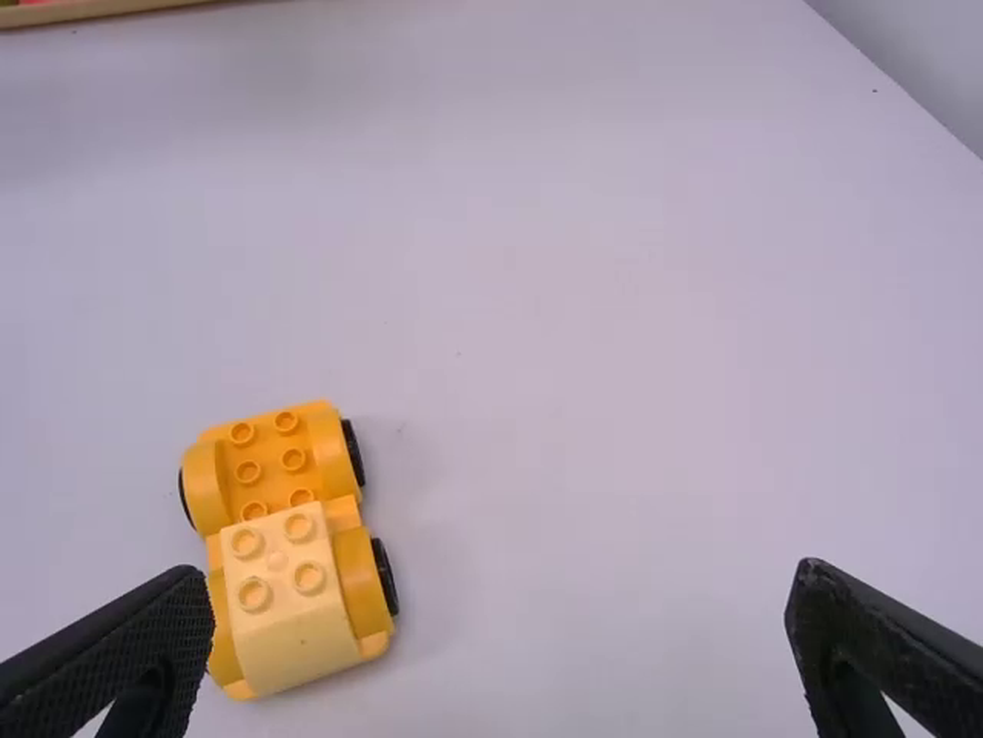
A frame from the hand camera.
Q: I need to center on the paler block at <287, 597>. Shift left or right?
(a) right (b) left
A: b
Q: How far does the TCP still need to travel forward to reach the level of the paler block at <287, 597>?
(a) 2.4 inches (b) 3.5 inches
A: a
